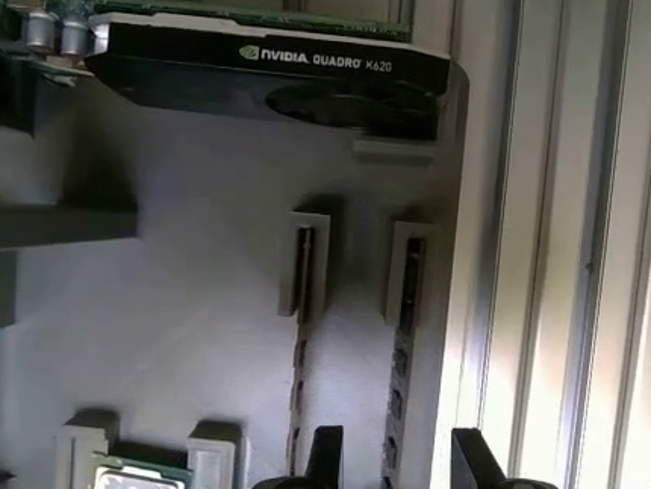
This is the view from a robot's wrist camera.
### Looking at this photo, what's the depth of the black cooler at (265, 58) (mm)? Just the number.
143

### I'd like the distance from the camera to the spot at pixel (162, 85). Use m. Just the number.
0.169

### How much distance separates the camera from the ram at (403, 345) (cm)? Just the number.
21.2

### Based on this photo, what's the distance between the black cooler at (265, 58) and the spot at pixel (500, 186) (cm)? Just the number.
11.0

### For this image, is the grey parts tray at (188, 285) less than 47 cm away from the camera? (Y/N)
Y

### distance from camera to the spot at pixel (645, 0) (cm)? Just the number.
21.1

